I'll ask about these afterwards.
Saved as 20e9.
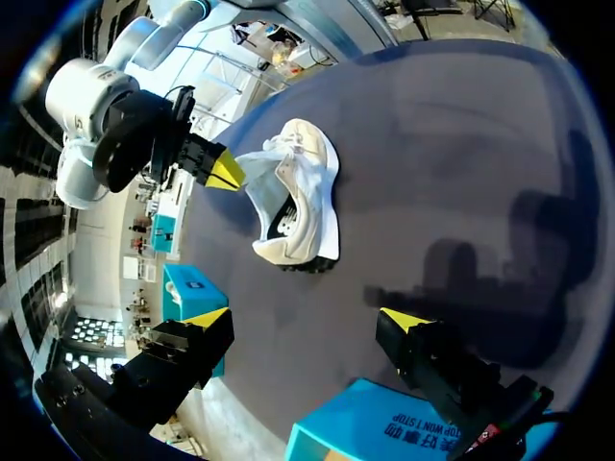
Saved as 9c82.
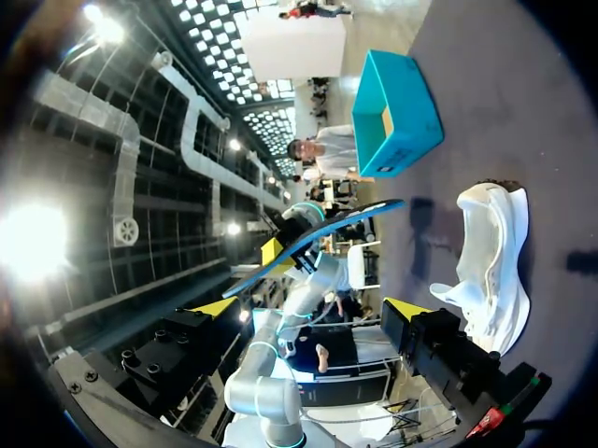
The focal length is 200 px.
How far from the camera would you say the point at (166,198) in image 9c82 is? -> 151.0 inches or so.
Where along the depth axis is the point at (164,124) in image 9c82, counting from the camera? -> It's 128.0 inches away.
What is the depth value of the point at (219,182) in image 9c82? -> I'd say 226.7 inches.
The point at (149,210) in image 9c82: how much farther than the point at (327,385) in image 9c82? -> Just about 46.5 inches.
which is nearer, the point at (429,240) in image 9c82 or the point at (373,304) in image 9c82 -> The point at (429,240) in image 9c82 is the nearer one.
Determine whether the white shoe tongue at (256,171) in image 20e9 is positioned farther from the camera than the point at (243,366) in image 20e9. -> no
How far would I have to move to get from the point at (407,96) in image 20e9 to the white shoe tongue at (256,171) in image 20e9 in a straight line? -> roughly 11.3 inches
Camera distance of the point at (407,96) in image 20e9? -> Roughly 9.9 inches.
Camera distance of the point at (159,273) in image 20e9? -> 214.6 inches from the camera.
